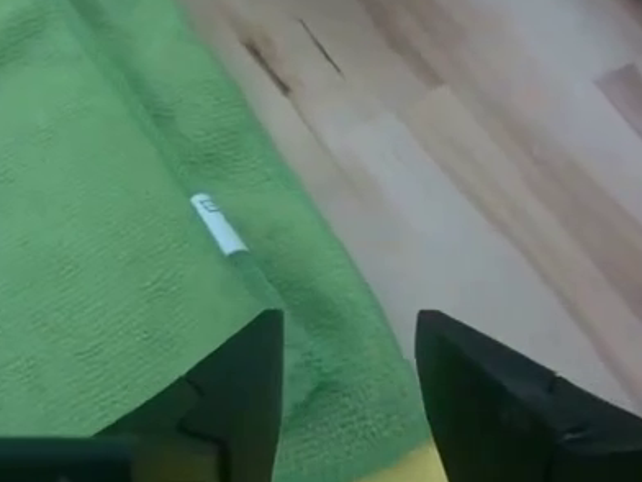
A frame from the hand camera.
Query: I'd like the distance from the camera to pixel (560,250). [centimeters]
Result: about 16.5 cm
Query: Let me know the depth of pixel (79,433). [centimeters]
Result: about 13.1 cm
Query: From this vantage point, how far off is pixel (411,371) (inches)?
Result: about 5.4 in
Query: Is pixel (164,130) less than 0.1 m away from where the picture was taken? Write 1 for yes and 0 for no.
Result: 0
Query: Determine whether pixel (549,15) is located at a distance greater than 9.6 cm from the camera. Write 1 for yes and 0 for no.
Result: 1
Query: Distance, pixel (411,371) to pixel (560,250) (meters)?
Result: about 0.064 m
